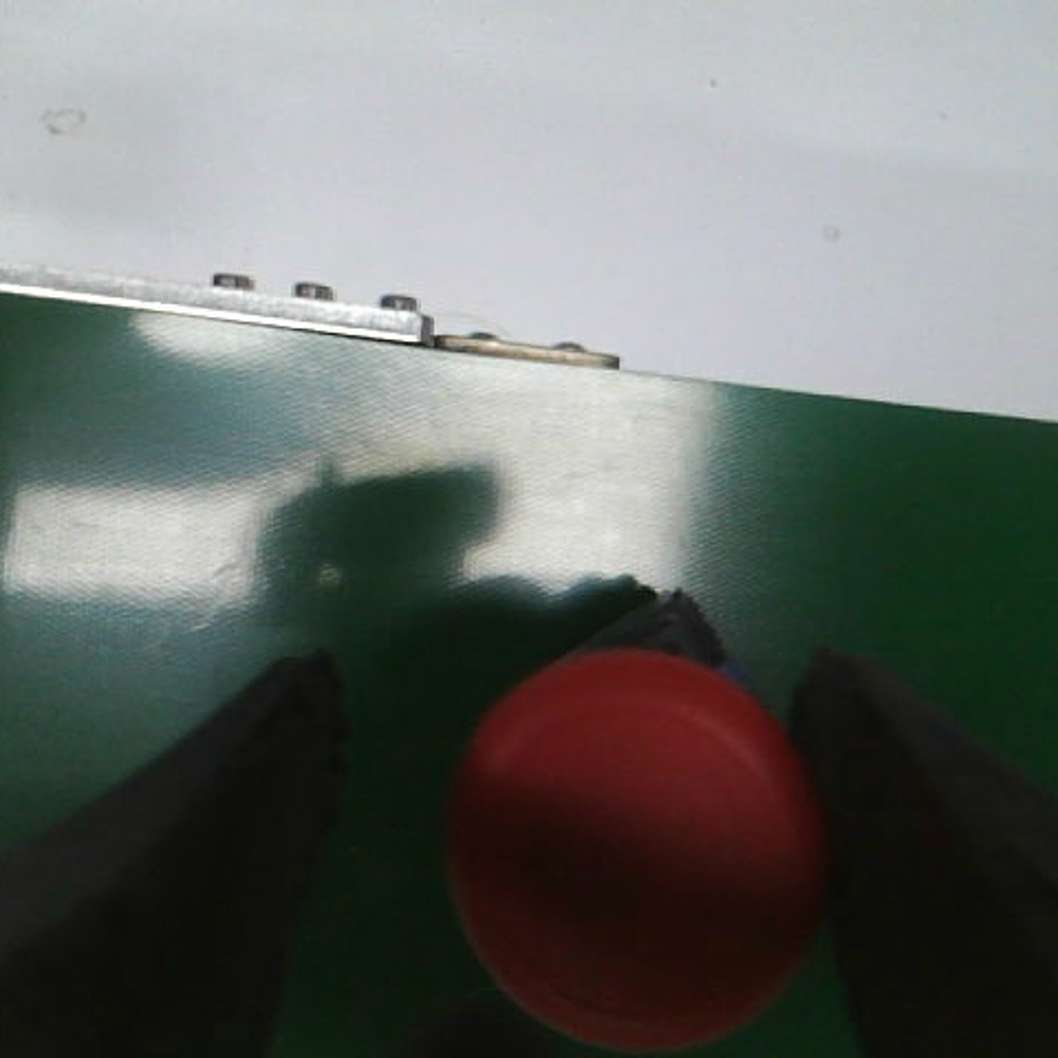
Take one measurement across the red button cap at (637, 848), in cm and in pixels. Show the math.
True span ≈ 3.8 cm
Opposite edges: (475, 950), (793, 752)
Apparent span = sqrt((793 - 475)^2 + (950 - 752)^2) = 375 px
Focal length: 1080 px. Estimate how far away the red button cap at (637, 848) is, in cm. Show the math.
Depth = focal length * true span / apparent span = 1080 * 3.8 / 375 = 10.9 cm
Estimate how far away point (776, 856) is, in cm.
10.6
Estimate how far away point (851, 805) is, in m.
0.105
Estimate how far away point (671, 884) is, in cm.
10.6
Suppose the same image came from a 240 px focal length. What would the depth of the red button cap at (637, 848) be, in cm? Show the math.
Depth = focal length * true span / apparent span = 240 * 3.8 / 375 = 2.4 cm
